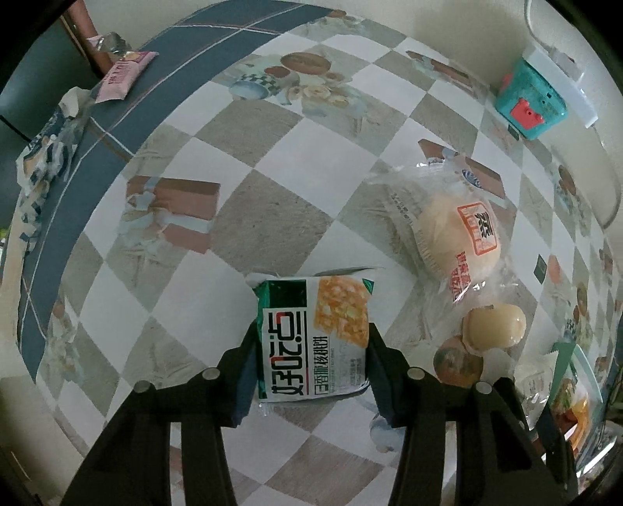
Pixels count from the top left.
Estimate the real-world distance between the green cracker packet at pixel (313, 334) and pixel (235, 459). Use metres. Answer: Approx. 0.119 metres
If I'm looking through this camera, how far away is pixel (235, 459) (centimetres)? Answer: Approx. 12.0 centimetres
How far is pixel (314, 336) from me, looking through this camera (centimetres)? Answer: Approx. 9.9 centimetres
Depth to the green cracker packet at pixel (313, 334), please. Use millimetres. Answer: Approx. 99 millimetres
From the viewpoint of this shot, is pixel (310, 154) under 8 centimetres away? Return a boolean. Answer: False
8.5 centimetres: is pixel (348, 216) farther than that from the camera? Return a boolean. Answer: True
